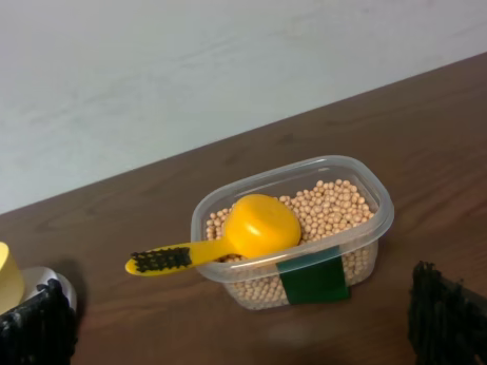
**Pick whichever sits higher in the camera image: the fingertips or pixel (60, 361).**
The fingertips.

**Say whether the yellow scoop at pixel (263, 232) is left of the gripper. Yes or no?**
No.

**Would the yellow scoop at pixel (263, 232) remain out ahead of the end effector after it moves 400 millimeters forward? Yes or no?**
No.

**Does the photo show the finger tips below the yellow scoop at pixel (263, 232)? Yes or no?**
Yes.

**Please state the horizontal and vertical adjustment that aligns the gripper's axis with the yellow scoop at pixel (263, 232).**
24 millimeters to the right / 71 millimeters down.

